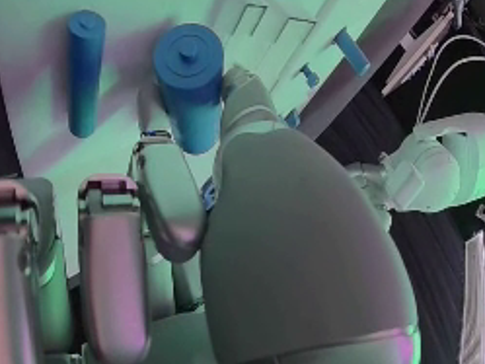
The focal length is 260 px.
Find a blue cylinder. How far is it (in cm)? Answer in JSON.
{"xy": [86, 30], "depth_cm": 8.6}
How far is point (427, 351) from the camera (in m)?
1.135
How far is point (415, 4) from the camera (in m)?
0.398
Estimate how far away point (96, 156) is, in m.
0.167
